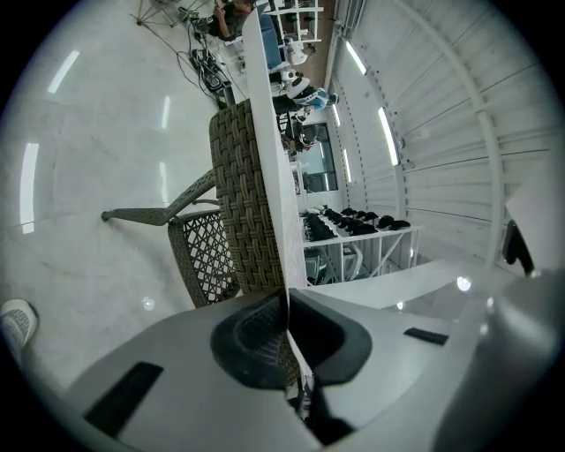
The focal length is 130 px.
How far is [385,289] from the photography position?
1152 millimetres

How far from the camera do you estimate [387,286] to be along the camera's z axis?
115.9 cm

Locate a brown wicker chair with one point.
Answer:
(232, 203)

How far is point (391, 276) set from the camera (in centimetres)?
121.1

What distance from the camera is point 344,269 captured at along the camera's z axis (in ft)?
4.566

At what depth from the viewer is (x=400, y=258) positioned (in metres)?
1.473
